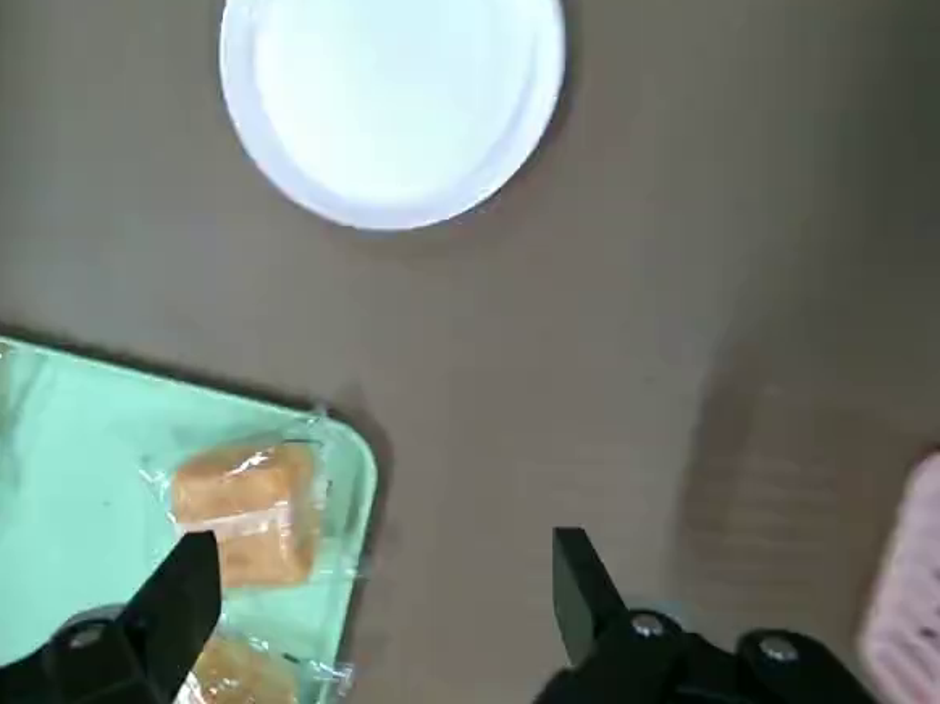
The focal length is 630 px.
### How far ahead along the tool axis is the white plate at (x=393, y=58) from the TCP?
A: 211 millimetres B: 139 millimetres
A

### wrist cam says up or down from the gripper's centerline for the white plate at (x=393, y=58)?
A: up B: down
A

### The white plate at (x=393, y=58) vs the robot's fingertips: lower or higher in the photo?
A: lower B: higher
B

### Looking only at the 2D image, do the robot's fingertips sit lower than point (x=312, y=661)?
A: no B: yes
A

